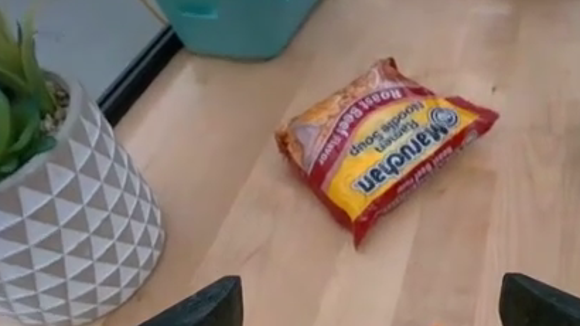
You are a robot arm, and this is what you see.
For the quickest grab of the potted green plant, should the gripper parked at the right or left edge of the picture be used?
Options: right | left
left
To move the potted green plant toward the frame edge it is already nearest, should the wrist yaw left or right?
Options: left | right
right
